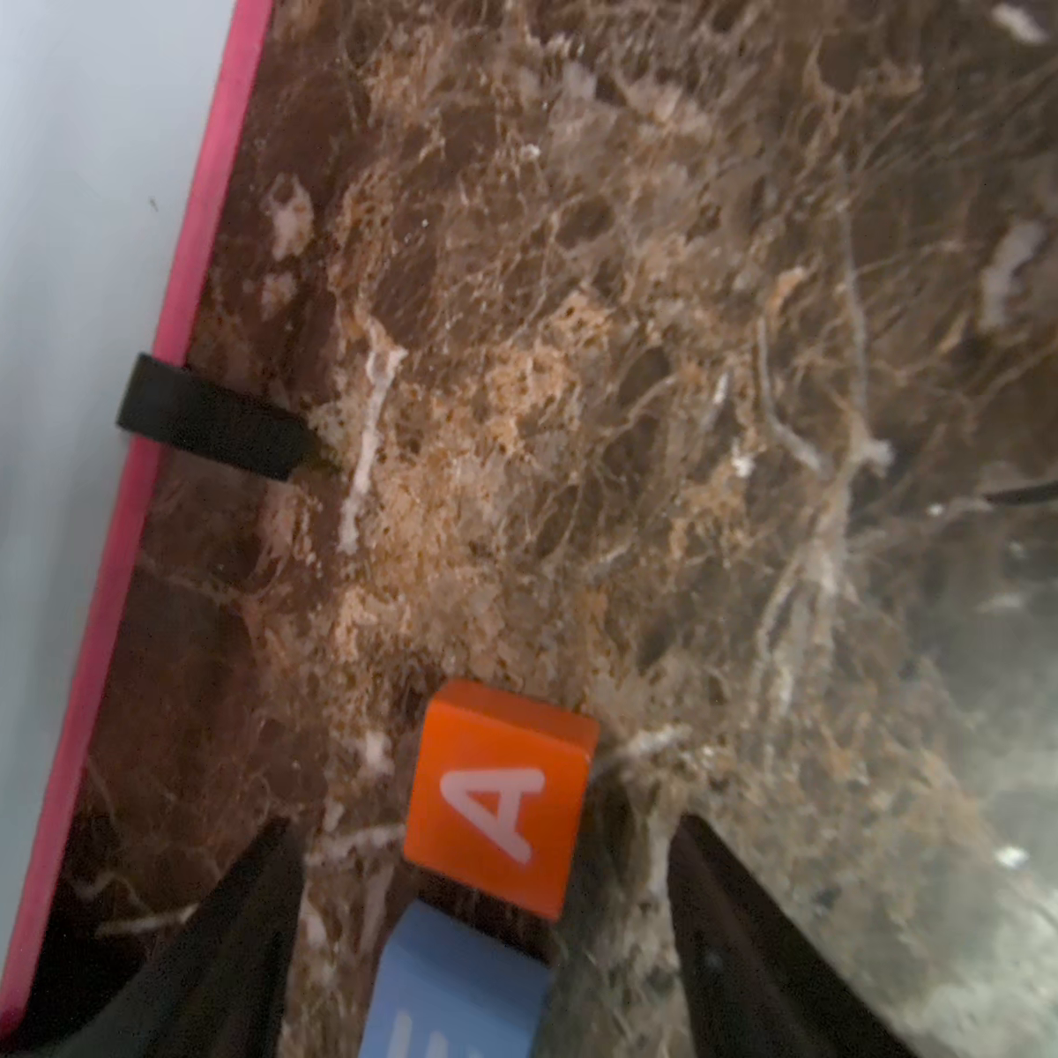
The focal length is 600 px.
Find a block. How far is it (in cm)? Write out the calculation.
Location: (506, 751)
Endpoints: (414, 781), (579, 815)
Size in the image = √((579 - 414)² + (815 - 781)²) = 168 px
Actual size ≈ 3.0 cm
Depth = focal length · actual size / size in the image = 600 · 3.0 / 168 = 10.7 cm
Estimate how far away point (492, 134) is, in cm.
11.7
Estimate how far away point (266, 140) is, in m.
0.133
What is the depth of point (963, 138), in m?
0.094
